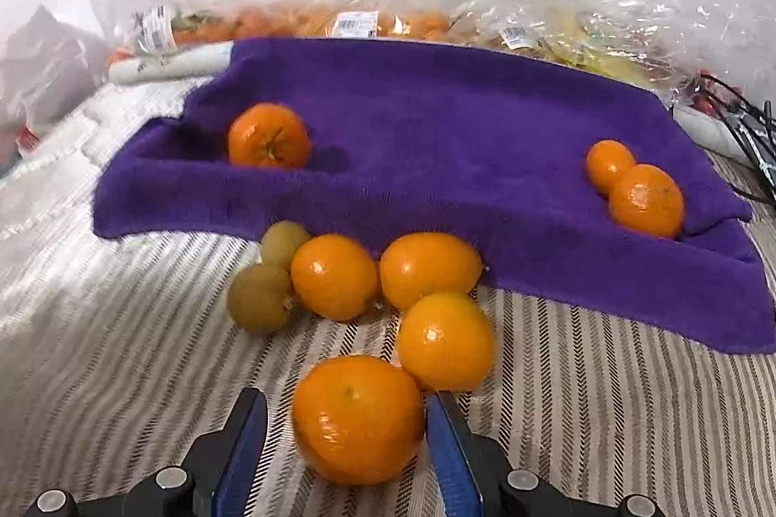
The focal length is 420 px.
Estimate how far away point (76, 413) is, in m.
0.143
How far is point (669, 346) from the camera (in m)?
0.146
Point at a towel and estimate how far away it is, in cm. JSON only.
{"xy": [470, 145], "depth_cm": 23.7}
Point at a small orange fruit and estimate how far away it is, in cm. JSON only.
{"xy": [357, 408], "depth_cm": 11.0}
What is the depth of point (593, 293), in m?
0.157
